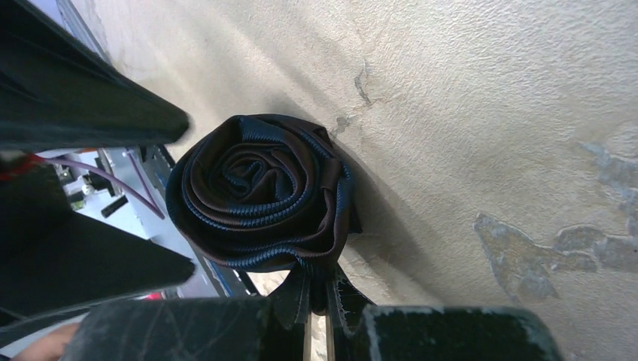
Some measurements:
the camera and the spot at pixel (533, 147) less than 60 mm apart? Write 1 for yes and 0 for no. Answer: 0
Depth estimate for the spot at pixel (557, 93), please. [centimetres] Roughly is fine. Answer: Somewhere near 8 cm.
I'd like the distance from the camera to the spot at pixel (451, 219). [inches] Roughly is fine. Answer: Roughly 5 in from the viewpoint.
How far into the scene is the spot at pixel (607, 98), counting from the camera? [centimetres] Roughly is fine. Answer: That's 7 cm.
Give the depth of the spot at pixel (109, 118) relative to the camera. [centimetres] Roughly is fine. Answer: Somewhere near 10 cm.
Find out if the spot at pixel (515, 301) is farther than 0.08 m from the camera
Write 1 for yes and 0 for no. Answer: 1
